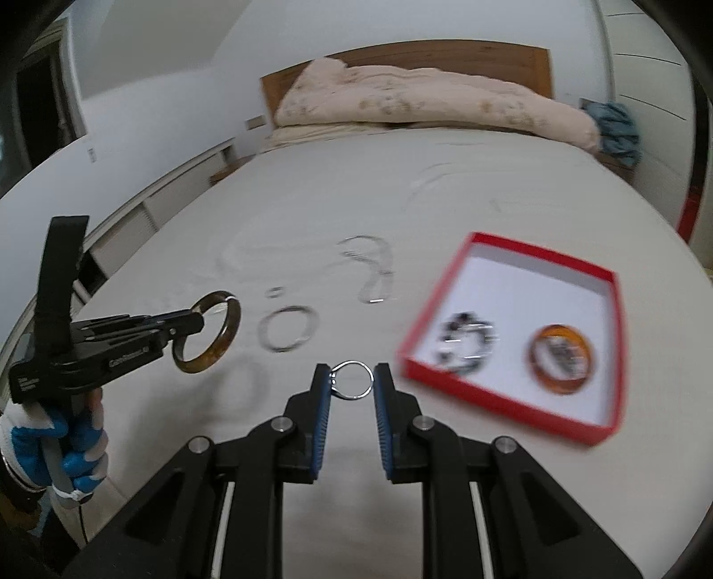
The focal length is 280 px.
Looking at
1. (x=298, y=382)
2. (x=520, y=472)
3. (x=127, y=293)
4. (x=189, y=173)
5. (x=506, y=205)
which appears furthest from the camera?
(x=189, y=173)

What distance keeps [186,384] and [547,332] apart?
0.406 meters

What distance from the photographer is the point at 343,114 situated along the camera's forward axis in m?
1.066

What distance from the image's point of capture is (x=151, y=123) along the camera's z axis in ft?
3.321

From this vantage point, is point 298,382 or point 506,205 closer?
point 298,382

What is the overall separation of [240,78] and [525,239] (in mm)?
2016

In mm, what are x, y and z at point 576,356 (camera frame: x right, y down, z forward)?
(215, 57, 191)

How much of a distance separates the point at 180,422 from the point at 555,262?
46.9cm

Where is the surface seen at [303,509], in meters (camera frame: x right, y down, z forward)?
(-0.038, 0.166, 0.163)

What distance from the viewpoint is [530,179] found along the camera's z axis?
0.503m

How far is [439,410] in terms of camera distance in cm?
20.6

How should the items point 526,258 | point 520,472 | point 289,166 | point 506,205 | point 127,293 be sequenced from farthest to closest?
point 289,166
point 127,293
point 506,205
point 526,258
point 520,472

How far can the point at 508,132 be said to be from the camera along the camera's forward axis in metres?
0.857

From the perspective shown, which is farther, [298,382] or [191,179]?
[191,179]

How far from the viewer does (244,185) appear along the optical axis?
849mm

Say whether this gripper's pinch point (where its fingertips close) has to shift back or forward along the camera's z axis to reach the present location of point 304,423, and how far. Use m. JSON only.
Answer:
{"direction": "back", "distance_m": 0.050}

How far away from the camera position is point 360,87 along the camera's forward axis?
3.492ft

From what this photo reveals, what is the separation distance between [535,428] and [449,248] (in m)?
0.260

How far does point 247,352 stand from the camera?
295 mm

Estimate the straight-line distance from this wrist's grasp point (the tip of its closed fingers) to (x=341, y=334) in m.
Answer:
0.160

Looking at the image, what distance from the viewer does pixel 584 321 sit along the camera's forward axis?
0.217m

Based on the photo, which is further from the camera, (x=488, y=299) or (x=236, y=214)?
(x=236, y=214)

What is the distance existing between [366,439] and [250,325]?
0.663ft

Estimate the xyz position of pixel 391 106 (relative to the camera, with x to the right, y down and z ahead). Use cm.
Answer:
(17.0, -82.4, 96.4)

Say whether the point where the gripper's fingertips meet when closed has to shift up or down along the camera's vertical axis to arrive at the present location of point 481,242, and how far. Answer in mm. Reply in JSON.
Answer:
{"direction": "up", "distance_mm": 105}

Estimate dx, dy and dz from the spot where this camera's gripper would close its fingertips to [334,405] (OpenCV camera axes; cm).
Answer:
(-1.7, 6.0, 10.1)

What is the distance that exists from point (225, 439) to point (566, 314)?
14.80 inches
